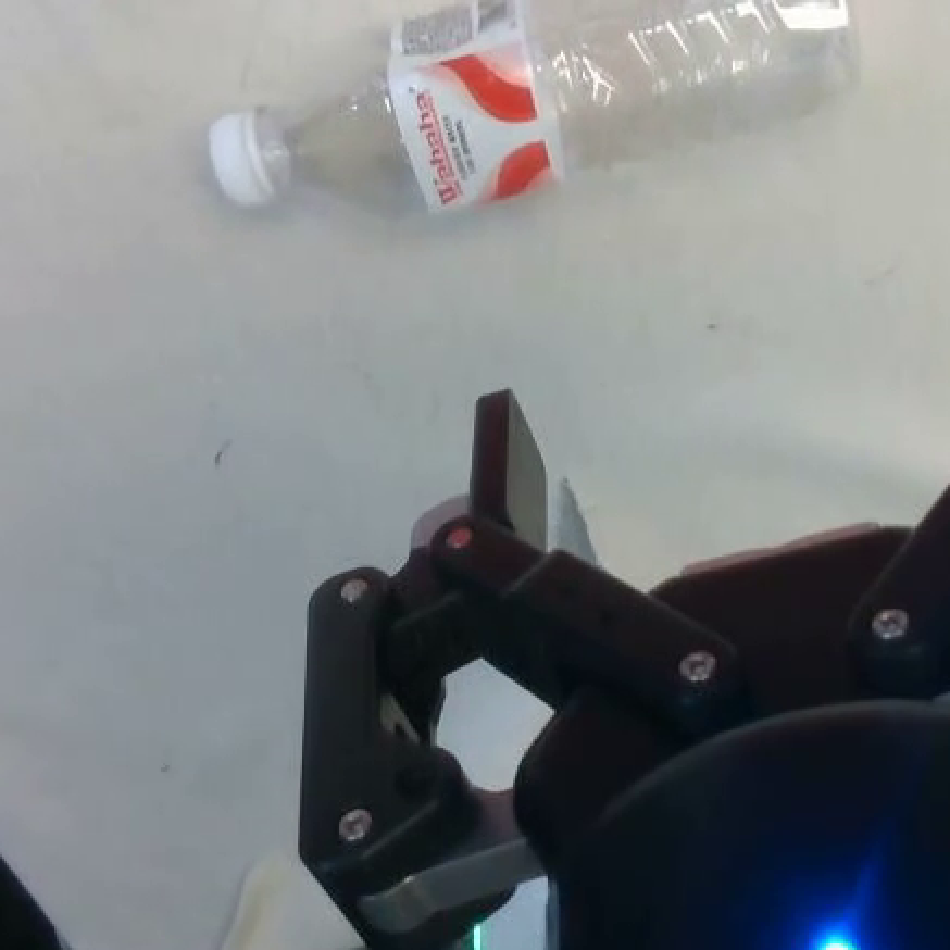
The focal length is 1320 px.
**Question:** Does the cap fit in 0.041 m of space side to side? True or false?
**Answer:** True.

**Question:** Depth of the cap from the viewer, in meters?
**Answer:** 0.473

